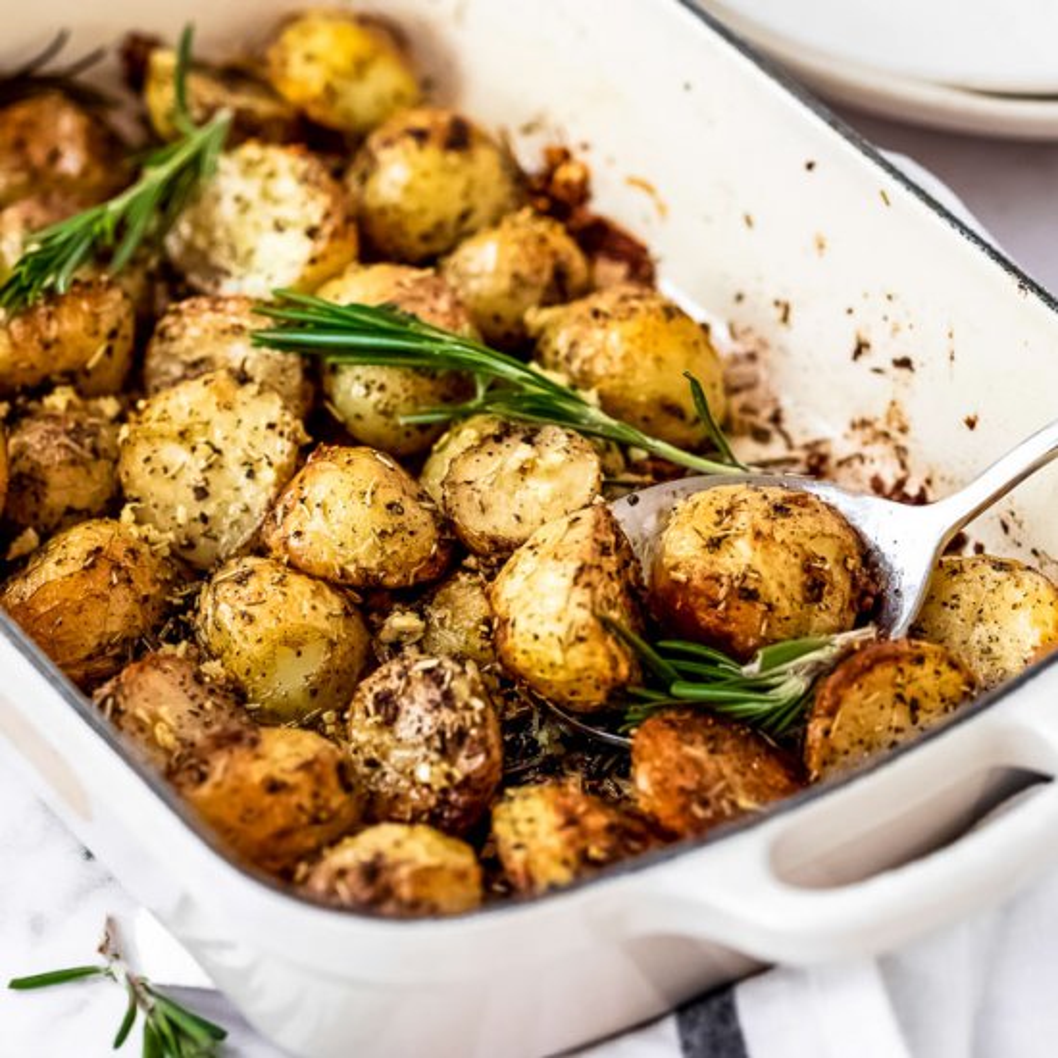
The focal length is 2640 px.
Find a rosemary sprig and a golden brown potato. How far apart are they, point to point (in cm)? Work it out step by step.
Rosemary sprig: at (474, 360), depth ≈ 50.1 cm
Golden brown potato: at (756, 568), depth ≈ 46.5 cm
Difference in the image plane ≈ 6.4 cm
Depth difference = 50.1 − 46.5 = 3.6 cm
Total distance = √(difference in the image plane² + depth difference²) = √(6.4² + 3.6²) = 7.3 cm
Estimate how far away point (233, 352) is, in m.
0.518
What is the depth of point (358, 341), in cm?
50.3
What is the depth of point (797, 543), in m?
0.471
